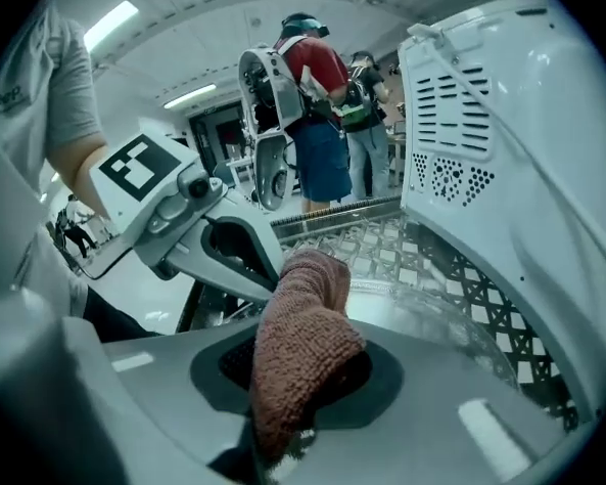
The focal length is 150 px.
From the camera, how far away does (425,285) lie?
0.143 meters

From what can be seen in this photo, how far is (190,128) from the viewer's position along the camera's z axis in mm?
3556

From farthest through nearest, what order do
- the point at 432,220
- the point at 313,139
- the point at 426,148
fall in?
the point at 313,139 → the point at 432,220 → the point at 426,148

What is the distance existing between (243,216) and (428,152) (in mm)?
225

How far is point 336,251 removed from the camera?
220 mm

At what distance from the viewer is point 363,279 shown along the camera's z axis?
0.170m

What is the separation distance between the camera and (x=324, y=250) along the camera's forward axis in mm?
226

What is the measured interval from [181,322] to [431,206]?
1.058 ft

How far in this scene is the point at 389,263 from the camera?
18.1cm

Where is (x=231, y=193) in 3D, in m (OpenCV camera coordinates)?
(-0.075, -0.051, 0.148)

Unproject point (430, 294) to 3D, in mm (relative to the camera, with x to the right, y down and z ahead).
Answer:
(137, 56, 134)

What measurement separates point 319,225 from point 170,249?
0.743 feet

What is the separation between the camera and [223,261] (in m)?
0.118

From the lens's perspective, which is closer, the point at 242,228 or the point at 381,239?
the point at 242,228

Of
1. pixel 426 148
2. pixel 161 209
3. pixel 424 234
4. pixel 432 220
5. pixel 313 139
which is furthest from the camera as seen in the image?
pixel 313 139

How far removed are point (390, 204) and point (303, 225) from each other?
19.4 cm

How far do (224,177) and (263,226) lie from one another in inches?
105.12

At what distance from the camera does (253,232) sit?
5.41 inches

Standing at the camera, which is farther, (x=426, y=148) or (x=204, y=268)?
(x=426, y=148)

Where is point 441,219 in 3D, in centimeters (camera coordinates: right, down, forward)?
(16.9, -2.7, 14.9)

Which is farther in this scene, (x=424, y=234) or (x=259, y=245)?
(x=424, y=234)

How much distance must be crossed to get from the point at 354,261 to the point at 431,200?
13.0 centimetres

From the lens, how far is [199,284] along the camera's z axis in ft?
0.588
